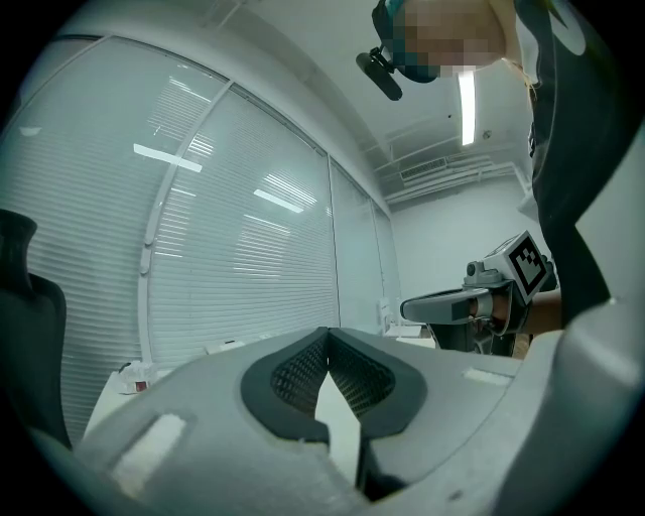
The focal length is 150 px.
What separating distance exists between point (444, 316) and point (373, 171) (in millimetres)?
3142

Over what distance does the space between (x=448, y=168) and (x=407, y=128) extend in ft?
3.554

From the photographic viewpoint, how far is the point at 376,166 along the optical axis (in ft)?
8.893

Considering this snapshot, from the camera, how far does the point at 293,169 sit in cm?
98.7

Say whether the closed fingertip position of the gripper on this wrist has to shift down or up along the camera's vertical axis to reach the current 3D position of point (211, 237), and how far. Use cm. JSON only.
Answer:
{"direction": "up", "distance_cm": 13.0}

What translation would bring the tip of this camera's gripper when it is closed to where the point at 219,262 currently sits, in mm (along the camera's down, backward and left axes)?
(-27, -442, 437)

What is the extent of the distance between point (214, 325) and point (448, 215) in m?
3.636

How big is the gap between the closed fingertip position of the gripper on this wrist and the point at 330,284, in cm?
99.6

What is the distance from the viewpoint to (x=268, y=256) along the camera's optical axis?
74.6 centimetres

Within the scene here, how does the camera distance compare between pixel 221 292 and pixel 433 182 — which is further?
pixel 433 182

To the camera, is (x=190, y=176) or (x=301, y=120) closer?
(x=190, y=176)

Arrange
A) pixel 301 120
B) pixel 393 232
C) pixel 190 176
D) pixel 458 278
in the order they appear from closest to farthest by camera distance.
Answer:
pixel 190 176 → pixel 301 120 → pixel 458 278 → pixel 393 232

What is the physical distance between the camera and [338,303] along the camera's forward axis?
3.685ft

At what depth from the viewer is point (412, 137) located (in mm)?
1982

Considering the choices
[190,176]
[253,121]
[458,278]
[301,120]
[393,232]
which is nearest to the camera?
[190,176]

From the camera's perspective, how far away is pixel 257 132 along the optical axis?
0.767 metres

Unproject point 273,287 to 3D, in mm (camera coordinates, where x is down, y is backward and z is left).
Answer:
(160, -740, 254)

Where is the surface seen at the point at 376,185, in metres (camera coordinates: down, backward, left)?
(-1.300, -2.582, -0.971)

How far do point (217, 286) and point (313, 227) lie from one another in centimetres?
71.6

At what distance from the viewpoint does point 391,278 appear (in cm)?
235.1

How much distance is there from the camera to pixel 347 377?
7.7cm

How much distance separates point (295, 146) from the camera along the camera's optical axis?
104.4cm

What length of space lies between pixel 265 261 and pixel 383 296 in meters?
1.691

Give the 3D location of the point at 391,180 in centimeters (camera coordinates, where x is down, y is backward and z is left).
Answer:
(-161.0, -289.7, -144.4)

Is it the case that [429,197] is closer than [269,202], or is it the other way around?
[269,202]

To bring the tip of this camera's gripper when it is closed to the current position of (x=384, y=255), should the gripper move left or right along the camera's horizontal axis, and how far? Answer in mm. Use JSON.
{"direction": "right", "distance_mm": 919}

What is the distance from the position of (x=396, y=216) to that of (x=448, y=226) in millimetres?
1090
